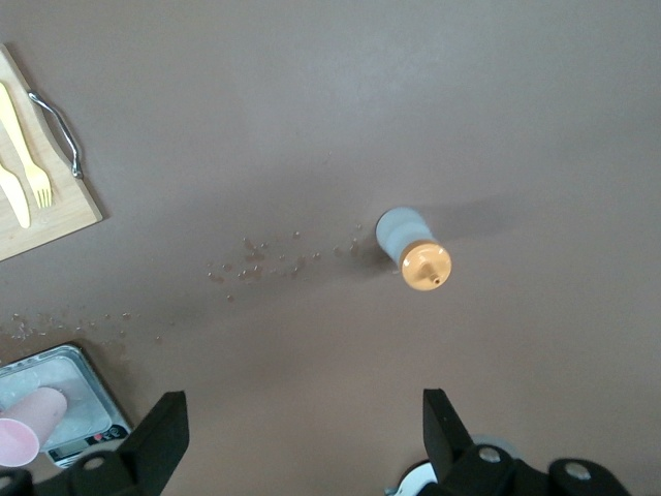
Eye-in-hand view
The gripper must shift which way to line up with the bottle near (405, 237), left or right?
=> Right
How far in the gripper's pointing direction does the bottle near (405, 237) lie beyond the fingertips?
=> 12.3 in
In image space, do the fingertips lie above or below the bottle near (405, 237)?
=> Below
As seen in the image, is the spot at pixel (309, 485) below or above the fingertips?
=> Below
